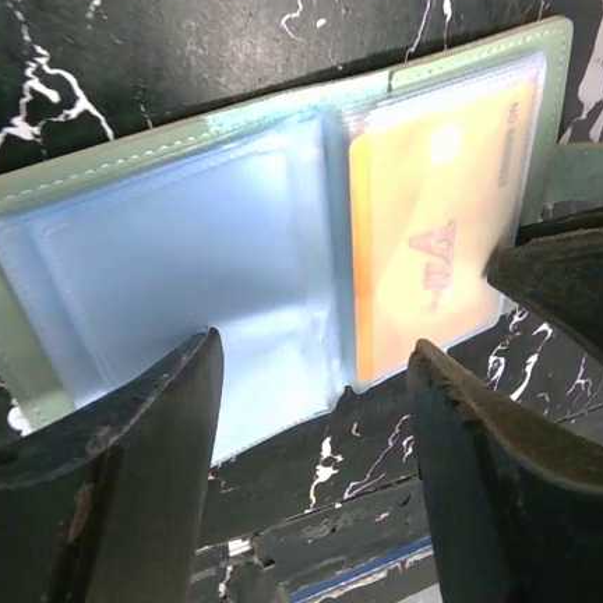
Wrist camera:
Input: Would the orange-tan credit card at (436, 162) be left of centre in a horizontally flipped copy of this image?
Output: Yes
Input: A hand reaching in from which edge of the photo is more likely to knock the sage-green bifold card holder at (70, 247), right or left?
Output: Left
